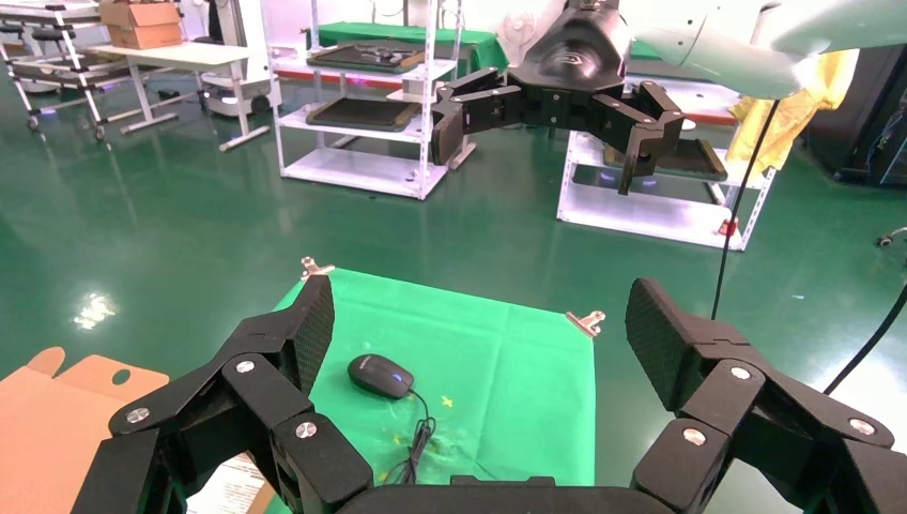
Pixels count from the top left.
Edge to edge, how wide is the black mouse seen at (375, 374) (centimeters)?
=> around 5.3 cm
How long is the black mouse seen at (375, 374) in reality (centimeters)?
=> around 9.6 cm
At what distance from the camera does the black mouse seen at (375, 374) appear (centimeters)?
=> around 69.8 cm
